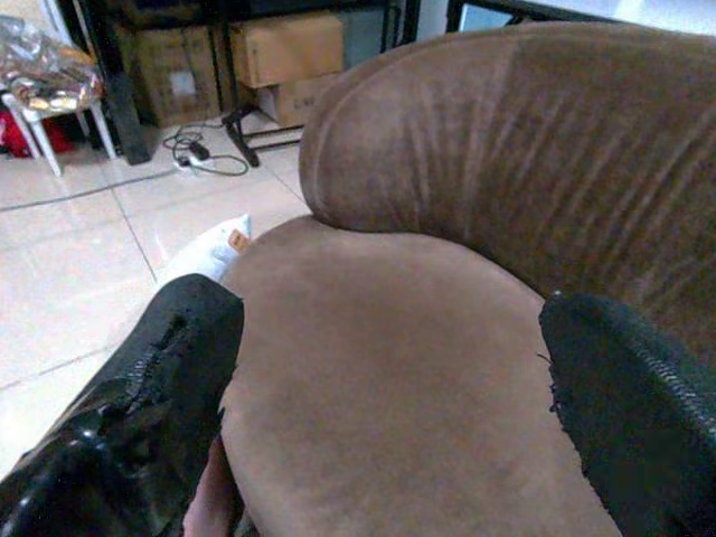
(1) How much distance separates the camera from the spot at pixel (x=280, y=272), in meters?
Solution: 0.708 meters.
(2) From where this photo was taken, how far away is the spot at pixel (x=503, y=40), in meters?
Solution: 0.732 meters.
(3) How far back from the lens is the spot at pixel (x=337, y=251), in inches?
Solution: 30.1 inches.
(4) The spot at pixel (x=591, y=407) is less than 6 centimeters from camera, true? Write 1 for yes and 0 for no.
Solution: 0
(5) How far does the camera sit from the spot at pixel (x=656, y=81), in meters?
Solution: 0.598 meters.
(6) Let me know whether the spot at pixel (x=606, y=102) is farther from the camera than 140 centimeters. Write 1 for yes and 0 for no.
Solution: 0
